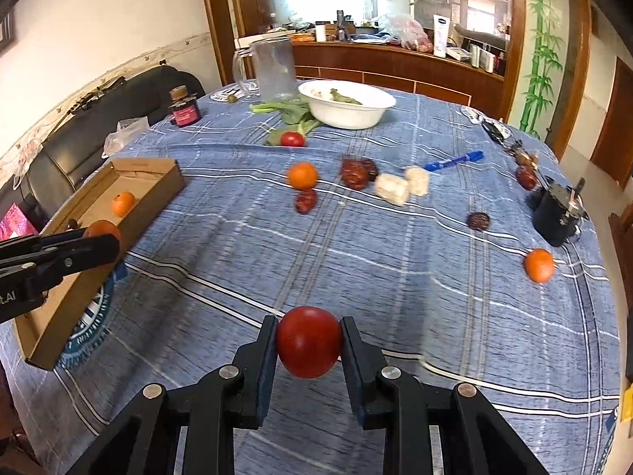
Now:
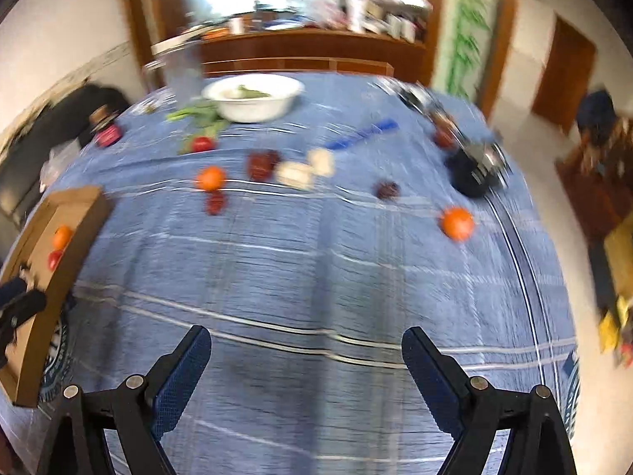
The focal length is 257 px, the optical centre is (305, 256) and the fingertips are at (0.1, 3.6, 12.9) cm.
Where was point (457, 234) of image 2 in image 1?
[538, 276]
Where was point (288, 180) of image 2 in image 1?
[384, 192]
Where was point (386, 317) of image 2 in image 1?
[470, 350]
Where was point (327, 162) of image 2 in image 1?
[422, 182]
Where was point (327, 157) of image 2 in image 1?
[423, 176]
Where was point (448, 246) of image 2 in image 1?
[529, 286]
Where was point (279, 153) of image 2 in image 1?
[374, 163]
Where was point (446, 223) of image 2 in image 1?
[529, 262]
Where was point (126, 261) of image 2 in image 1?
[193, 243]
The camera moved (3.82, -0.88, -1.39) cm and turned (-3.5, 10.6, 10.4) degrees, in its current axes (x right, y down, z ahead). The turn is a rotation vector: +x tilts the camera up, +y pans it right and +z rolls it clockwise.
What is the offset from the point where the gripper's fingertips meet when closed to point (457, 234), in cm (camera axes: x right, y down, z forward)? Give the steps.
Match in image 1: (538, 276)
Lens distortion: too large to triangulate
Depth by eye: about 21.7 cm
Right of the camera: about 14.7 cm
Down from the camera: about -2.1 cm
Offset = (right, down, depth) - fingertips = (14.7, -2.1, 21.7) - (0.1, 3.6, 12.9) = (14.6, -5.7, 8.8) cm
Is that point where the fingertips would close? no
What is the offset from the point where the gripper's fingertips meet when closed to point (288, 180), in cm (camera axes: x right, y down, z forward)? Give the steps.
Match in image 1: (384, 192)
Lens distortion: too large to triangulate
Depth by eye: about 26.2 cm
Right of the camera: about -1.9 cm
Down from the camera: about -8.0 cm
Offset = (right, down, depth) - fingertips = (-1.9, -8.0, 26.2) - (0.1, 3.6, 12.9) = (-2.0, -11.6, 13.3) cm
Is that point where the fingertips would close? no
